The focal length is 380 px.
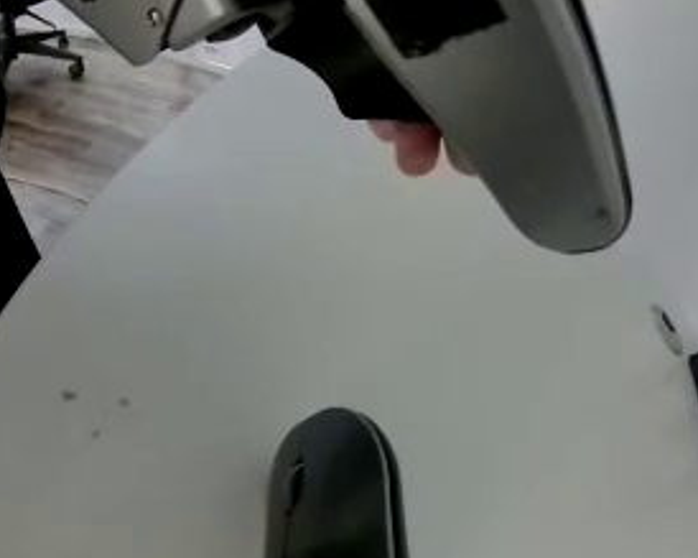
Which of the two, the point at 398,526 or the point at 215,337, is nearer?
the point at 398,526

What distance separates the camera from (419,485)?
15.0 cm

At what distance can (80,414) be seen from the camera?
11.6 centimetres

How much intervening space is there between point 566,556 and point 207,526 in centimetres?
19.4

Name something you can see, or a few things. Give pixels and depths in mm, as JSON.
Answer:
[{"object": "white table", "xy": [159, 337], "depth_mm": 147}]

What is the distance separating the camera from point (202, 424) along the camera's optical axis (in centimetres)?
13.1

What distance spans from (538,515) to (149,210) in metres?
0.26

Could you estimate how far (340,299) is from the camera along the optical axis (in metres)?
0.20

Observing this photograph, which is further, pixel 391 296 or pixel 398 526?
pixel 391 296

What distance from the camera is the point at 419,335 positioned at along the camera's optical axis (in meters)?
0.21

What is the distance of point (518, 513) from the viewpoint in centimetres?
16.3

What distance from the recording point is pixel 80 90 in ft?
5.86

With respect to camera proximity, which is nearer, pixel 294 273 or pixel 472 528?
pixel 472 528

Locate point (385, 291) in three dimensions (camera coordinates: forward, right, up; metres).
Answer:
(0.218, 0.021, -0.007)

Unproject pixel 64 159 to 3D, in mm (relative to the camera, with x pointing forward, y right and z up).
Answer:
(1467, -1175, 575)

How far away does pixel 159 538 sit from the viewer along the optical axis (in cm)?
9.9

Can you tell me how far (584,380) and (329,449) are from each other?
0.814 ft

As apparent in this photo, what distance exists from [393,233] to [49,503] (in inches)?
9.03
